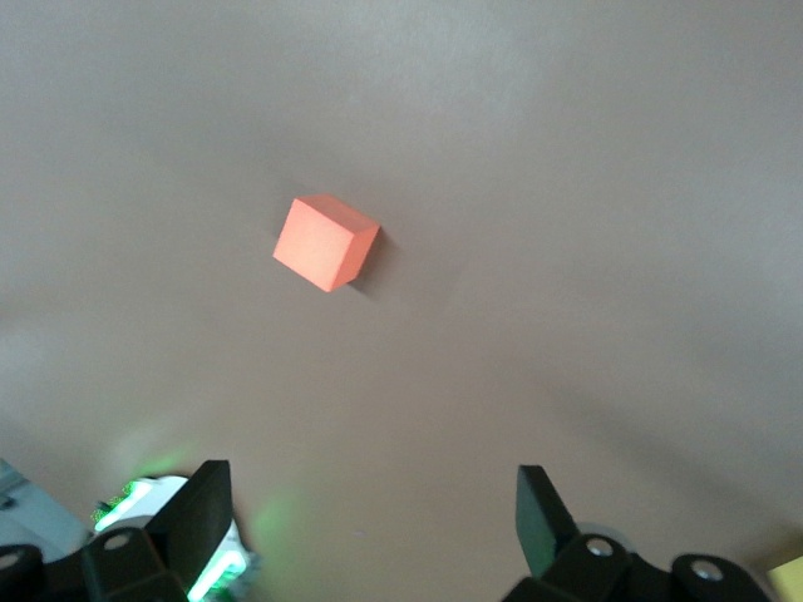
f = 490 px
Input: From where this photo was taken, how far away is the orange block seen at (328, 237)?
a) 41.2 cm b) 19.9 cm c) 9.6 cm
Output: a) 41.2 cm
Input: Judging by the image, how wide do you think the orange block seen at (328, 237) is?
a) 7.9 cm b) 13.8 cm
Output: a) 7.9 cm
